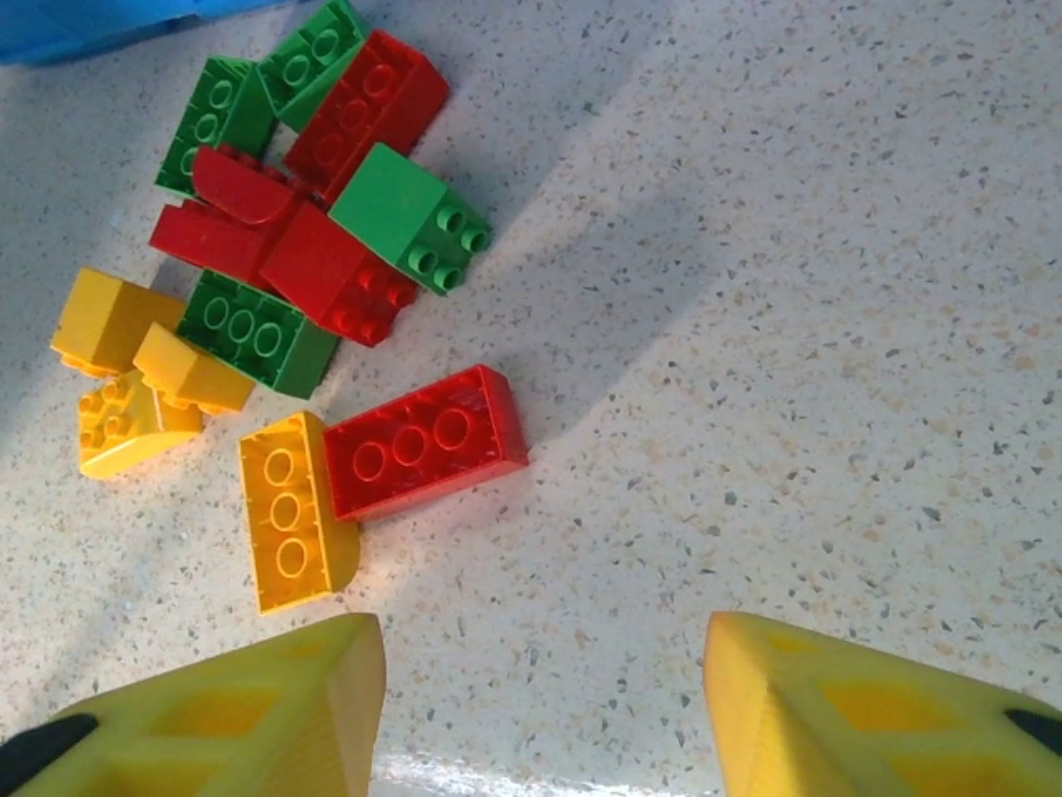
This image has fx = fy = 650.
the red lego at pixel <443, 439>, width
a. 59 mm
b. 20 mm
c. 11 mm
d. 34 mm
d
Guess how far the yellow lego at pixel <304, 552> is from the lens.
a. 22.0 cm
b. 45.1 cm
a
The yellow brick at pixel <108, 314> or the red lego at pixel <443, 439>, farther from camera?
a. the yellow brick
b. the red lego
a
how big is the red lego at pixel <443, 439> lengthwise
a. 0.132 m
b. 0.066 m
b
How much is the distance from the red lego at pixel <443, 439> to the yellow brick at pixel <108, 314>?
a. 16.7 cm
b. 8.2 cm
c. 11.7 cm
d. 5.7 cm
a
